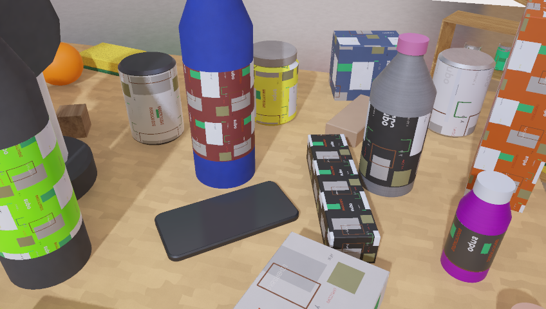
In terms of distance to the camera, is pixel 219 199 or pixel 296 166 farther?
pixel 296 166

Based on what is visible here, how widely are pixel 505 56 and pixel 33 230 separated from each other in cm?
207.3

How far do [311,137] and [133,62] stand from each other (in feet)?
0.815

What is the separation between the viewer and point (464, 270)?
392 mm

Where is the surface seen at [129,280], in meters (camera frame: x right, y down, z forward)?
(-0.134, 0.118, 0.397)

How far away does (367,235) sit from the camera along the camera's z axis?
1.297 ft

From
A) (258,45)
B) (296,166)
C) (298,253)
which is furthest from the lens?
(258,45)

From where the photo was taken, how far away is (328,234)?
0.404 meters

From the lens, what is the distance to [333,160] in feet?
1.626

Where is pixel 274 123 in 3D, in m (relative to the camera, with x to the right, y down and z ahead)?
(0.002, -0.046, 0.625)

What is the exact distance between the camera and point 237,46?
419 mm

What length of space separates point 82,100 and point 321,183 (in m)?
0.453

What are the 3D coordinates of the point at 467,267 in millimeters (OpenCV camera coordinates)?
(179, 104, 389)

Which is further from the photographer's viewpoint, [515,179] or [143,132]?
[143,132]

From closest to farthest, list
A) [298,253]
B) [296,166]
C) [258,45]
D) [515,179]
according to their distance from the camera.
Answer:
[298,253]
[515,179]
[296,166]
[258,45]

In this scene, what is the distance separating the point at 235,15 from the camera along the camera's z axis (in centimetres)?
41.0

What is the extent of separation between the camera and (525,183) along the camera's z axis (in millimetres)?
460

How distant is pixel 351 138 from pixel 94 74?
49.4cm

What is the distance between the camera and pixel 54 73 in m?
0.701

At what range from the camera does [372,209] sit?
0.482 metres

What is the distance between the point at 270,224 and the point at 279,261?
83mm

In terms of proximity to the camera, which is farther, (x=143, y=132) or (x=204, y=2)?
(x=143, y=132)

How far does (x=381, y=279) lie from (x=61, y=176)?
28.4 centimetres
